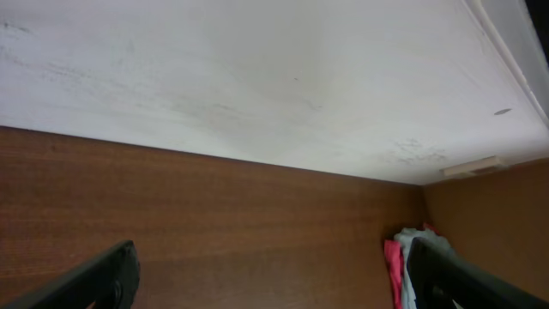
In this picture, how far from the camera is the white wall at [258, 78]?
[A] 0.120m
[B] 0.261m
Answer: B
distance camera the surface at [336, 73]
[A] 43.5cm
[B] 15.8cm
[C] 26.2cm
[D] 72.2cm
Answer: C
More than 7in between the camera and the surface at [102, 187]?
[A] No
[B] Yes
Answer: B
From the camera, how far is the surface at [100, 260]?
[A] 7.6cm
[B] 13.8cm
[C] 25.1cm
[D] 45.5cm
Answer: A
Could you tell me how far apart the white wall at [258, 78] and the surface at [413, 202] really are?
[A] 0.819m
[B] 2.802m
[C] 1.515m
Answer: A
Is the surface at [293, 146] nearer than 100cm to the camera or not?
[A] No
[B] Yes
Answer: B
